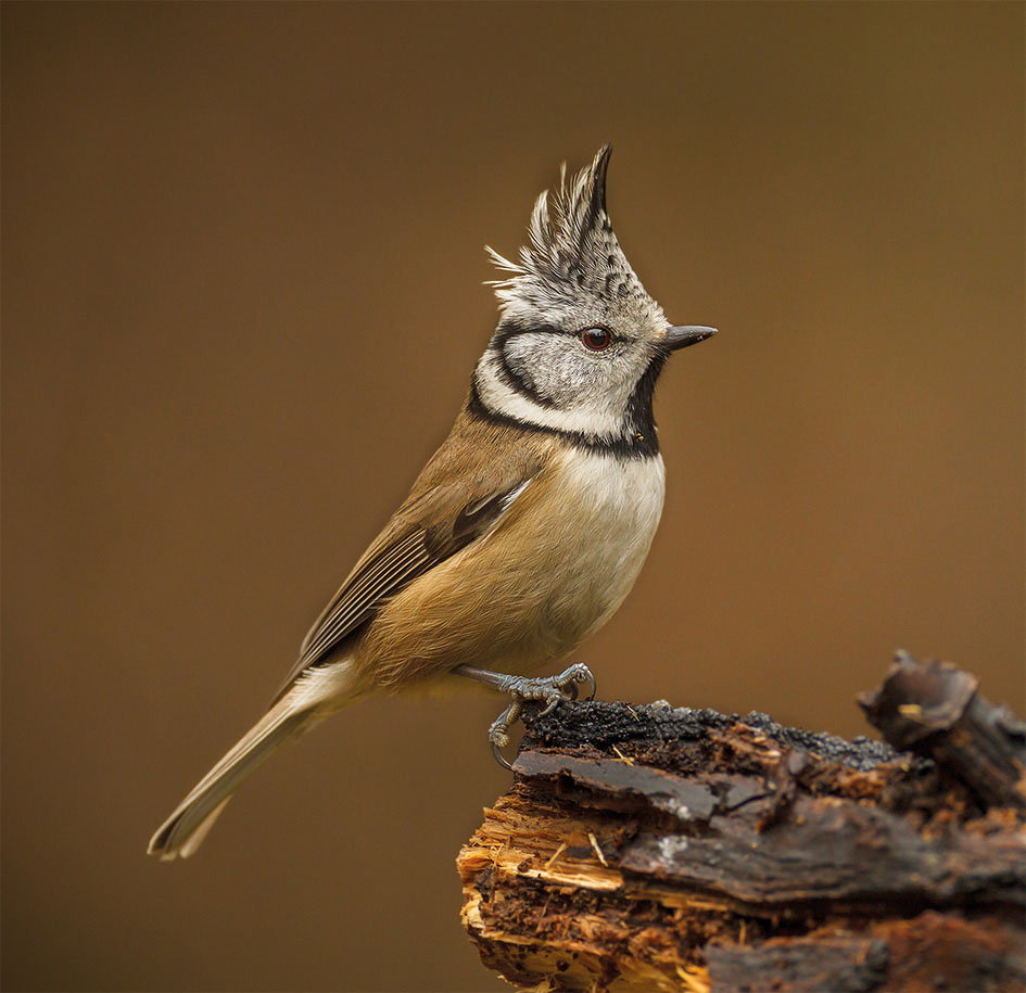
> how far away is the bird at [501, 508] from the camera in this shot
About 20.9 cm.
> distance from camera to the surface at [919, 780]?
It's roughly 15.6 cm from the lens.
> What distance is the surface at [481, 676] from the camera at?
Depth: 21.0 cm.
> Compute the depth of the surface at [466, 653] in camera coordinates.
It's about 21.0 cm away.
